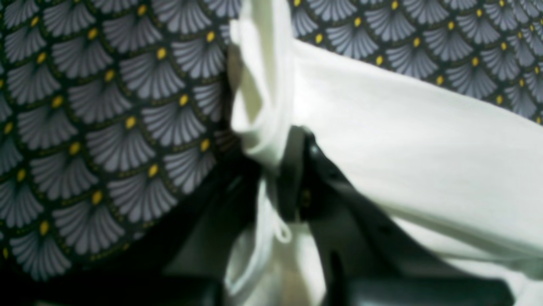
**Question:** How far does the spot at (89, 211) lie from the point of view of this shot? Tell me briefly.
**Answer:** Roughly 10.7 centimeters from the viewpoint.

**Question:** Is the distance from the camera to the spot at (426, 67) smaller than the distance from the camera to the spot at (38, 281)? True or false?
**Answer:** false

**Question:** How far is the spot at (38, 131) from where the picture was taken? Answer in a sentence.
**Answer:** The depth is 11.0 centimeters.

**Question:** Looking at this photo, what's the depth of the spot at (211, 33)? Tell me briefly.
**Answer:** Approximately 12.3 centimeters.

